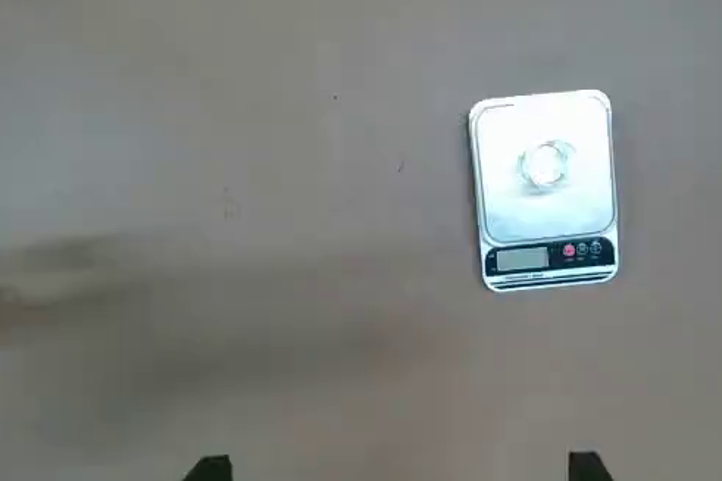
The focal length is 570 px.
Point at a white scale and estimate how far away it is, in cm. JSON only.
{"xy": [541, 147], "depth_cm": 58.1}
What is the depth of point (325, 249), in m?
0.630
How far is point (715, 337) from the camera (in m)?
0.643
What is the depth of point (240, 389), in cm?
65.5
